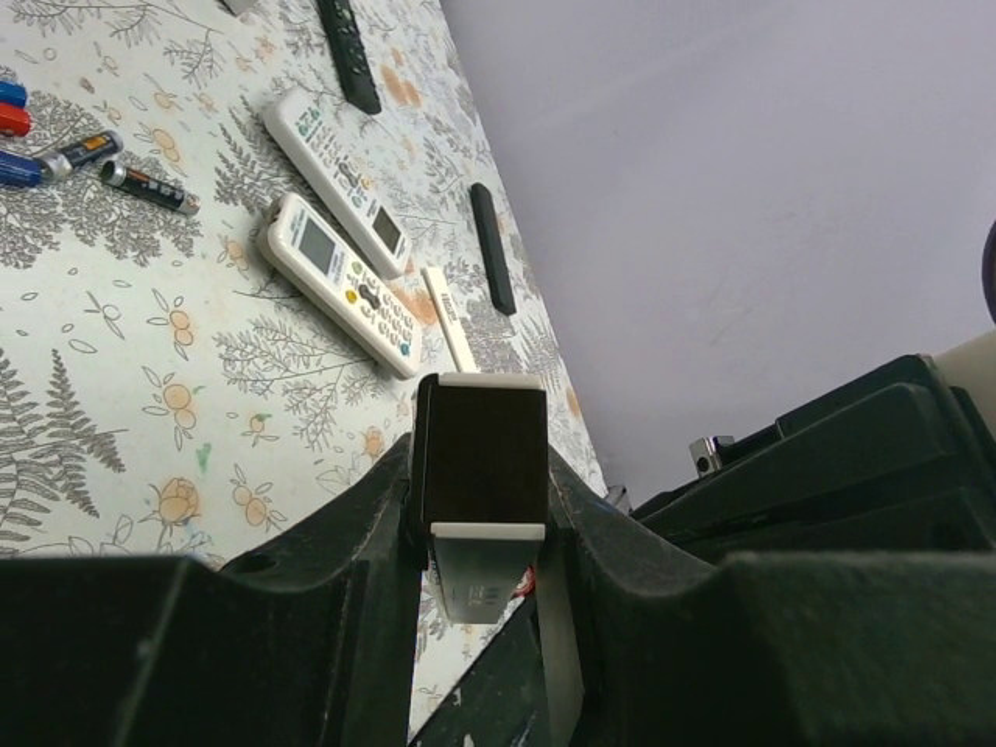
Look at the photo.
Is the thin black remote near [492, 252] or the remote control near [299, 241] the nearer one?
The remote control, by the look of it.
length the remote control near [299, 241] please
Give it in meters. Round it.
It's about 0.13 m long.
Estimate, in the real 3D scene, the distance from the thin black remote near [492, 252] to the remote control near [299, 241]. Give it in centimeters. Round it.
That's roughly 34 cm.
